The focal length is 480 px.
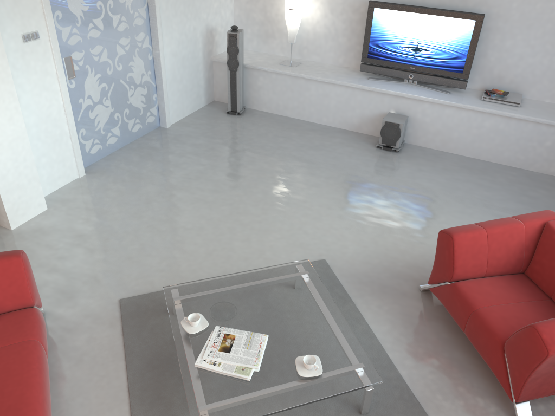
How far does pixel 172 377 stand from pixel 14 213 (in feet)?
7.64

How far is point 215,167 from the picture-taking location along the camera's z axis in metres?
5.45

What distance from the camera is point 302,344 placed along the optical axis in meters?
2.97

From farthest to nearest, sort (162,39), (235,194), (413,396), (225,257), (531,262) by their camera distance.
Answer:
(162,39) → (235,194) → (225,257) → (531,262) → (413,396)

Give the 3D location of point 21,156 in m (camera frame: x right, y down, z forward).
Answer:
(-2.24, -0.45, 4.21)

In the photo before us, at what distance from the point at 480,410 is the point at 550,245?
1244 mm

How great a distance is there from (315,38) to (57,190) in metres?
3.95

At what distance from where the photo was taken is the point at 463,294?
328 centimetres

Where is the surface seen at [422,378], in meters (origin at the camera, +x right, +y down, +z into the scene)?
(0.95, 1.12, 3.15)

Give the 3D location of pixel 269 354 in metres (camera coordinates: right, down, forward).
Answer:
(-0.05, 0.88, 2.90)

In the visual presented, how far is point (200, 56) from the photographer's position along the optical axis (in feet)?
21.6

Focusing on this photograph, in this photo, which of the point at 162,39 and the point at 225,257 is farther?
the point at 162,39

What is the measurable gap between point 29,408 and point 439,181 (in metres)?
4.45

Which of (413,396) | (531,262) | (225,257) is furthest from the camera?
(225,257)

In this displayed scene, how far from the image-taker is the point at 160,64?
585 centimetres

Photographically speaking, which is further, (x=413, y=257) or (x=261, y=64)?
(x=261, y=64)

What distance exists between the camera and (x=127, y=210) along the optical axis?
15.3 ft

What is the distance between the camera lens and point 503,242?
3406 mm

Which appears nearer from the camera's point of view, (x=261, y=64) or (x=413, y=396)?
(x=413, y=396)

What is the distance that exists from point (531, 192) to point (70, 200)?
4.85m

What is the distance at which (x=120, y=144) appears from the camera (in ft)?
18.9

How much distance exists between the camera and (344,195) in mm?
5044

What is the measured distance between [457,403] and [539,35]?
4.47 meters
